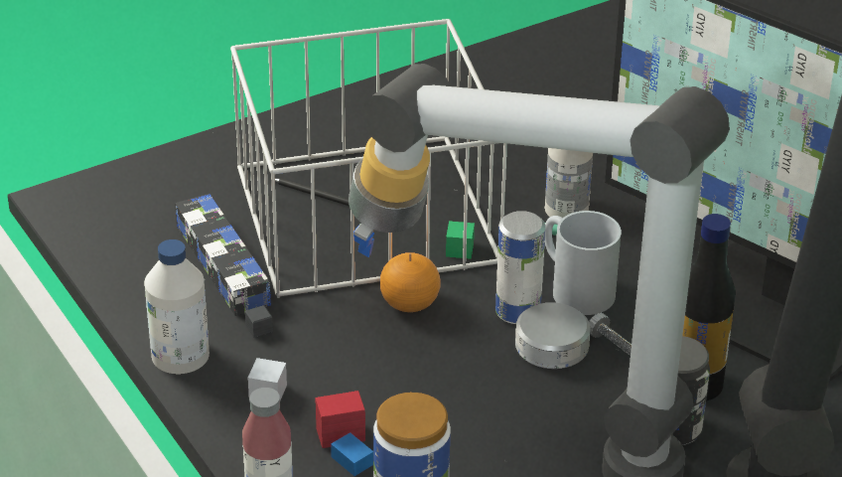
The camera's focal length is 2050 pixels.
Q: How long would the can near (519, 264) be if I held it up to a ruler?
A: 13 centimeters
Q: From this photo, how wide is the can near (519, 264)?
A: 5 centimeters
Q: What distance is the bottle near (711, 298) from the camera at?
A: 221 centimeters
